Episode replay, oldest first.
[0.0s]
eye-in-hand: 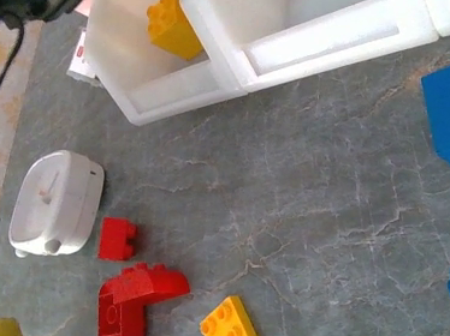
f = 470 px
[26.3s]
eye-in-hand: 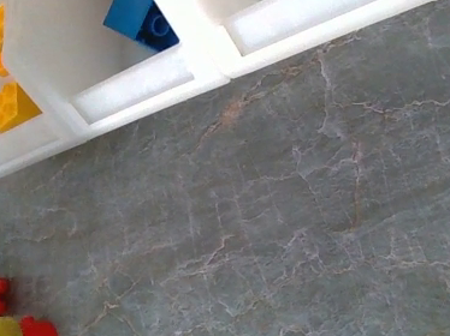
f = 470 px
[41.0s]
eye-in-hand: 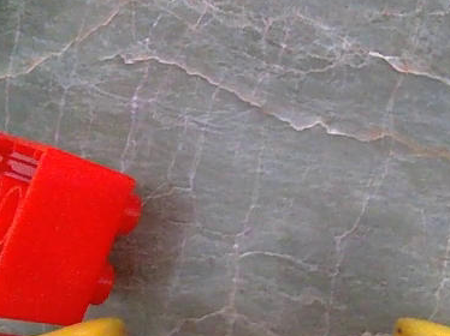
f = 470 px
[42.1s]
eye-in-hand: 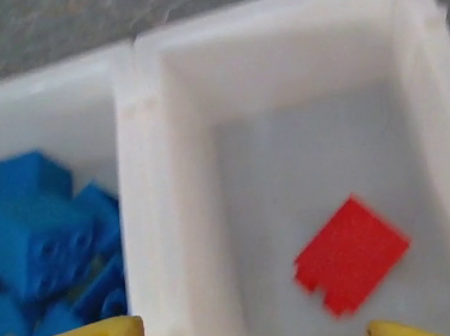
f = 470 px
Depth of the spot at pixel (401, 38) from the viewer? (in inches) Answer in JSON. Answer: {"estimate_in": 7.7}
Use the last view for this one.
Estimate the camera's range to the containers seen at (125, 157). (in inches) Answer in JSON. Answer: {"estimate_in": 7.2}
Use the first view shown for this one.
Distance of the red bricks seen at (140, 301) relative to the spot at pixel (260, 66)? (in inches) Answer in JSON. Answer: {"estimate_in": 7.4}
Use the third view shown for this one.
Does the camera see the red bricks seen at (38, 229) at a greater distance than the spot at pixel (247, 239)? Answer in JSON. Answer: {"estimate": false}
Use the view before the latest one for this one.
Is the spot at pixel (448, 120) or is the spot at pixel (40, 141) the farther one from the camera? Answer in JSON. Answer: {"estimate": "spot at pixel (40, 141)"}
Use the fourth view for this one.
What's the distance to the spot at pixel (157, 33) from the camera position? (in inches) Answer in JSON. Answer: {"estimate_in": 7.9}
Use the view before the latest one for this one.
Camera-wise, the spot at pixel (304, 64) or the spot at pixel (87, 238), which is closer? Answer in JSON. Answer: {"estimate": "spot at pixel (87, 238)"}
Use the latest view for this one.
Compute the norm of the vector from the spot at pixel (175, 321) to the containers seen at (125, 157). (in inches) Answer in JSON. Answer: {"estimate_in": 2.6}
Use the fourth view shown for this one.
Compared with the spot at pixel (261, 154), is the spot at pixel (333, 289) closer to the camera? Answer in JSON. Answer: {"estimate": true}
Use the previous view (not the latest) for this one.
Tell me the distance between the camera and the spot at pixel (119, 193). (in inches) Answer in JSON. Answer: {"estimate_in": 3.8}
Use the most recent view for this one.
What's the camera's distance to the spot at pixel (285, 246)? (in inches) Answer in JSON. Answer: {"estimate_in": 9.0}
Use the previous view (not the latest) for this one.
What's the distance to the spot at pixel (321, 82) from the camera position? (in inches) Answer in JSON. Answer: {"estimate_in": 4.5}
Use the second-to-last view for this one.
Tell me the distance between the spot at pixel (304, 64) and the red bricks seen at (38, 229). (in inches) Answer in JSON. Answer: {"estimate_in": 2.8}
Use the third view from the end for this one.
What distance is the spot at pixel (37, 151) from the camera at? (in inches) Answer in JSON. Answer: {"estimate_in": 13.3}
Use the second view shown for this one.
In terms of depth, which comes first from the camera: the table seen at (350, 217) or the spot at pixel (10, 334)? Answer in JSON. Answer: {"estimate": "spot at pixel (10, 334)"}
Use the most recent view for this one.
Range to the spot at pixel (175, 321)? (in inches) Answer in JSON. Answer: {"estimate_in": 6.1}
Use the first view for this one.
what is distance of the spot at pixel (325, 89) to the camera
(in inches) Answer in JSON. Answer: {"estimate_in": 11.3}
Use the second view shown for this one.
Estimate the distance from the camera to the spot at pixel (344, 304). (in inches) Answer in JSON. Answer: {"estimate_in": 8.3}
